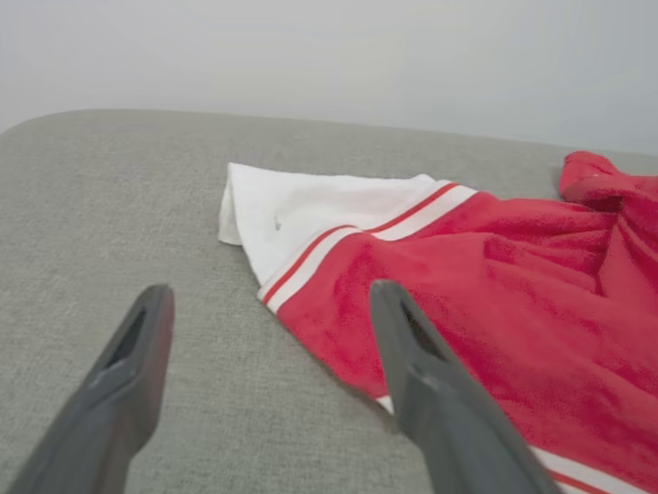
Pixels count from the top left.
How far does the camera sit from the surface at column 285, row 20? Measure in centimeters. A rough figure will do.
The range from the camera to the surface at column 285, row 20 is 50 cm.

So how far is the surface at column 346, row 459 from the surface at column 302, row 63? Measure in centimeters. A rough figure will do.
Taking depth into account, the surface at column 346, row 459 and the surface at column 302, row 63 are 44 cm apart.

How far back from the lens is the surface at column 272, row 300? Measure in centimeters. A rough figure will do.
In this image, the depth of the surface at column 272, row 300 is roughly 25 cm.

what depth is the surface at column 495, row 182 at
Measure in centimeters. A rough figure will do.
From the lens, the surface at column 495, row 182 is about 36 cm away.

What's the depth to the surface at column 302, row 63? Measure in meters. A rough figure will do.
The camera sees the surface at column 302, row 63 at a depth of 0.53 m.

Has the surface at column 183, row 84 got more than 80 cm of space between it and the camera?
no

